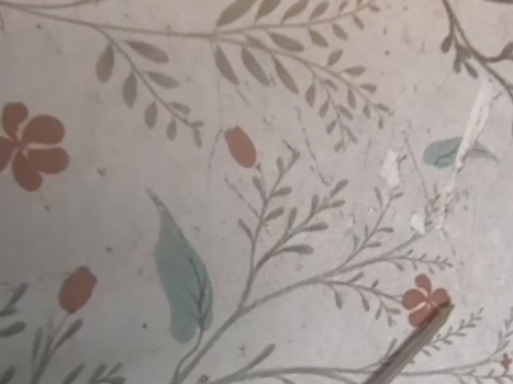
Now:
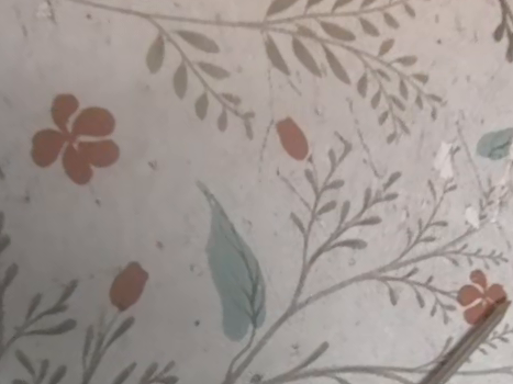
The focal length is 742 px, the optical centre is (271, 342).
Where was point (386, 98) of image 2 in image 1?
[333, 107]
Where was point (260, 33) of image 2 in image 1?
[210, 44]
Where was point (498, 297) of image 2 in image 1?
[442, 301]
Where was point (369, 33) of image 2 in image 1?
[318, 44]
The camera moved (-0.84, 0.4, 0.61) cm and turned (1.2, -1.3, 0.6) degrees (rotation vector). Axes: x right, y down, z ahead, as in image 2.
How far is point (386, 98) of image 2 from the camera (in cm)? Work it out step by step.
Match in image 1: (333, 107)
Lens distortion: small, but non-square pixels can throw off triangulation
Depth ≈ 17.5 cm
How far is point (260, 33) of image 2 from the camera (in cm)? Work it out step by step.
Match in image 1: (210, 44)
Lens distortion: small, but non-square pixels can throw off triangulation
Depth ≈ 16.2 cm
